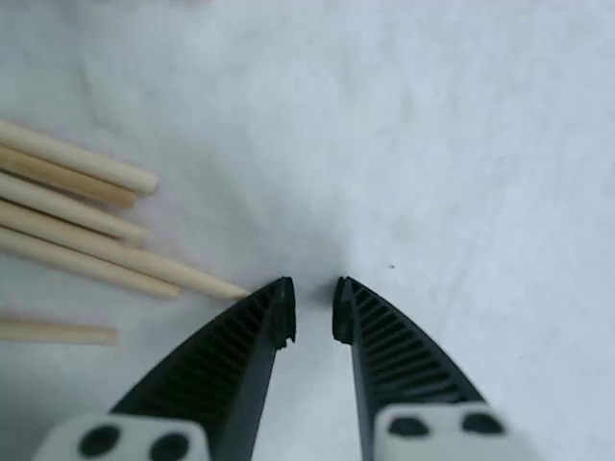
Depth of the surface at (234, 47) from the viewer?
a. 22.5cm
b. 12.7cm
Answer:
b
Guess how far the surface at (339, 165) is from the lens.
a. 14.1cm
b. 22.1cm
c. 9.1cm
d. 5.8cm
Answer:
a
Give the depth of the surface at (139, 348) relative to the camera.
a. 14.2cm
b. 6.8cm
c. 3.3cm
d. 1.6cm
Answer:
a
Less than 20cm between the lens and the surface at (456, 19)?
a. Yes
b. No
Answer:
a
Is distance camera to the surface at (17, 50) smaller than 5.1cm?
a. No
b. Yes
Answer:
a
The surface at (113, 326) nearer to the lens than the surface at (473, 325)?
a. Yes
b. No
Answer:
a
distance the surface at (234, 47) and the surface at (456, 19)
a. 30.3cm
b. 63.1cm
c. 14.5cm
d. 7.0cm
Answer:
d
